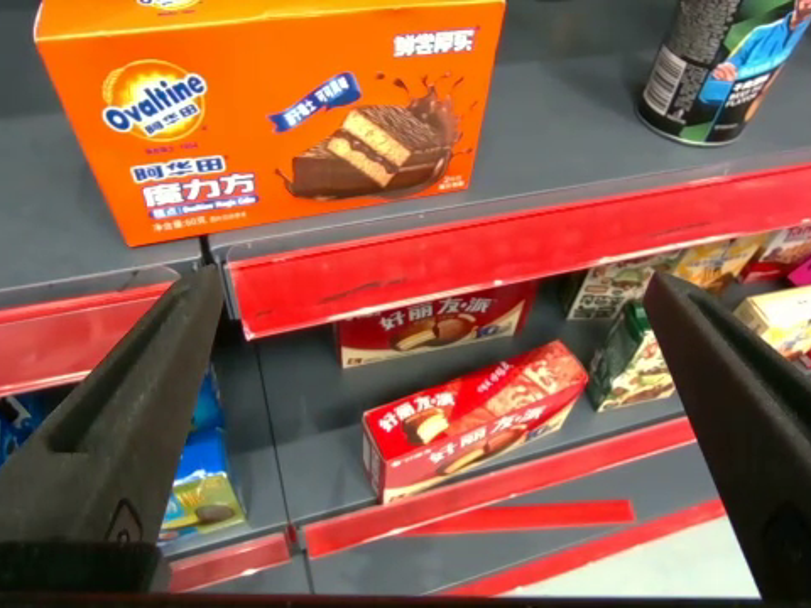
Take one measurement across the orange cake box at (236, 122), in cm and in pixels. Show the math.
Physical span ≈ 17.9 cm
Opposite edges: (71, 122), (480, 122)
Span in pixels = 480 - 71 = 409 px
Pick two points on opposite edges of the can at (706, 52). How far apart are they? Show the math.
Physical span ≈ 6.6 cm
Opposite edges: (668, 37), (772, 80)
Span in pixels = sqrt((772 - 668)^2 + (80 - 37)^2) = 113 px
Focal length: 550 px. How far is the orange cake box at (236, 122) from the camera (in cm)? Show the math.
Distance = focal length * physical span / span in pixels = 550 * 17.9 / 409 = 24.1 cm
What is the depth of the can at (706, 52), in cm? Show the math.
Distance = focal length * physical span / span in pixels = 550 * 6.6 / 113 = 32.1 cm
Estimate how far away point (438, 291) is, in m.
0.318
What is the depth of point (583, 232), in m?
0.324
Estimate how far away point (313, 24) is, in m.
0.217
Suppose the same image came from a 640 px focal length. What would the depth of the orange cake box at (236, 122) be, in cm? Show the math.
Distance = focal length * physical span / span in pixels = 640 * 17.9 / 409 = 28.0 cm
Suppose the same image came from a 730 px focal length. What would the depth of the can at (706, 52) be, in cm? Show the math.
Distance = focal length * physical span / span in pixels = 730 * 6.6 / 113 = 42.6 cm
